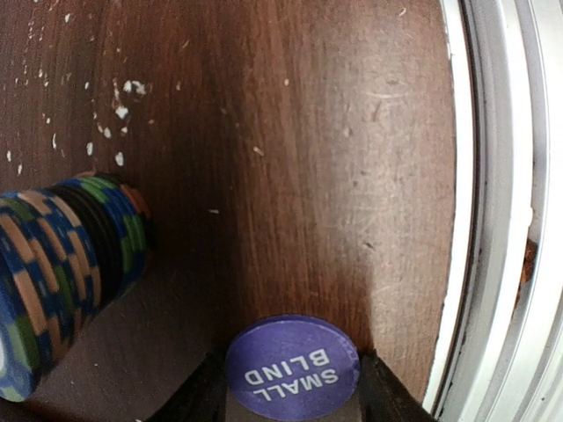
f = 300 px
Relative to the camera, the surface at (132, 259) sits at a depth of 0.073 m.
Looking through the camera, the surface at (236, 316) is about 0.090 m away.
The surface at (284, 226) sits 0.084 m from the camera.
